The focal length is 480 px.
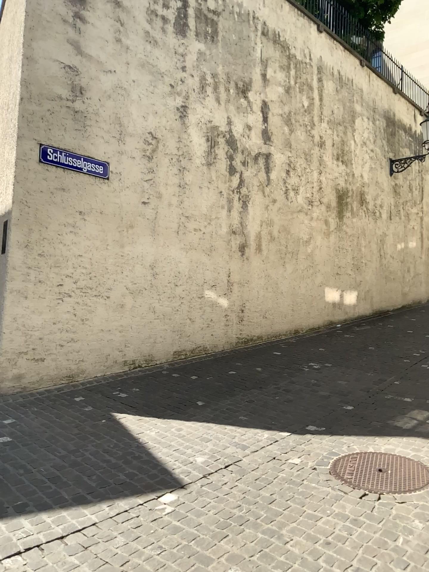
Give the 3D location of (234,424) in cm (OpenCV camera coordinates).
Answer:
(18, 135, 458)

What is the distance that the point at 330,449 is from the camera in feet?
13.0

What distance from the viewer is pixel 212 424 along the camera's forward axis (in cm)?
455

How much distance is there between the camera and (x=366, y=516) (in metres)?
2.91

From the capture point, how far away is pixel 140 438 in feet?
13.4

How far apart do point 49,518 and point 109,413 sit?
5.75ft

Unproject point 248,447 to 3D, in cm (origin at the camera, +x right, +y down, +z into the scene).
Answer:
(28, 137, 402)

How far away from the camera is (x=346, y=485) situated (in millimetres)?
3299

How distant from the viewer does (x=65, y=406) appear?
15.5ft

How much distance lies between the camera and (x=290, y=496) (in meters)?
3.13

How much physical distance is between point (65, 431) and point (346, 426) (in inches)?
101

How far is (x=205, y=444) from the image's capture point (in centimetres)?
405

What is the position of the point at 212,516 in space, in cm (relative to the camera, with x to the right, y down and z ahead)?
(-2, 140, 288)

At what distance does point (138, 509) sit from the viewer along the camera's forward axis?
296cm
